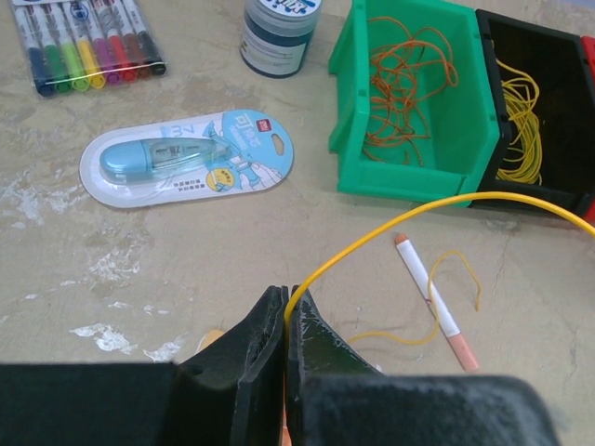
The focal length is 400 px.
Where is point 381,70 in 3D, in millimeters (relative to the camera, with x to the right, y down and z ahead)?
(84, -152, 395)

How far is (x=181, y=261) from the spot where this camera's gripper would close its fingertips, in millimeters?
173

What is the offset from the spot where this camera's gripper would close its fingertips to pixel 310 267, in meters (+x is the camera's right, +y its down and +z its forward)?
(0.013, 0.009, 0.172)

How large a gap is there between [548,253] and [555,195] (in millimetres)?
61

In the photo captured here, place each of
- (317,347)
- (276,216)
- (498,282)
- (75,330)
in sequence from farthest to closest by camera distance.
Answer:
(498,282)
(276,216)
(75,330)
(317,347)

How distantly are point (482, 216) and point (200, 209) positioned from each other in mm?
261

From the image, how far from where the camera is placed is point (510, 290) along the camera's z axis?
13.92 inches

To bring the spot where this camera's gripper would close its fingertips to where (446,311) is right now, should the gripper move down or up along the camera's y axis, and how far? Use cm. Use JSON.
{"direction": "down", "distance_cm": 4.6}

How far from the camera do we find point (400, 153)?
0.379 metres

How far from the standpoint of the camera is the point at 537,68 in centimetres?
41.4

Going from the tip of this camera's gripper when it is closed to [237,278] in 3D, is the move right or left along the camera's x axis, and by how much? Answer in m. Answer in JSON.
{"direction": "left", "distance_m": 0.043}

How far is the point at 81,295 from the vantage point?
277mm

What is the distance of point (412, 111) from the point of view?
1.314 feet

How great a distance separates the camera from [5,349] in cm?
25.6

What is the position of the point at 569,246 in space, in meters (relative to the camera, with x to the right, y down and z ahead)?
(0.272, 0.024, 0.387)

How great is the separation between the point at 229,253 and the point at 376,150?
0.169m

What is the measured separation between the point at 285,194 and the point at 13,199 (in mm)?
200

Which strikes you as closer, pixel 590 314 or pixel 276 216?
pixel 276 216

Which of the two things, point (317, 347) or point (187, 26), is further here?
point (187, 26)

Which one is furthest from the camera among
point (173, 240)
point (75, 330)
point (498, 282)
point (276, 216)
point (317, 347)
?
point (498, 282)

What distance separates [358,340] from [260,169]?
160 millimetres

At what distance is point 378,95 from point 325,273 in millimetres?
194

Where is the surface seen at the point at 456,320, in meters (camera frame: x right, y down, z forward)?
(0.135, 0.082, 0.331)

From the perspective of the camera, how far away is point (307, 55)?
0.402 meters

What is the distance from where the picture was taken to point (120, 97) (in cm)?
33.9

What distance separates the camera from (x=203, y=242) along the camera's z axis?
0.309 metres

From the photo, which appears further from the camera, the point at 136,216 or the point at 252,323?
the point at 136,216
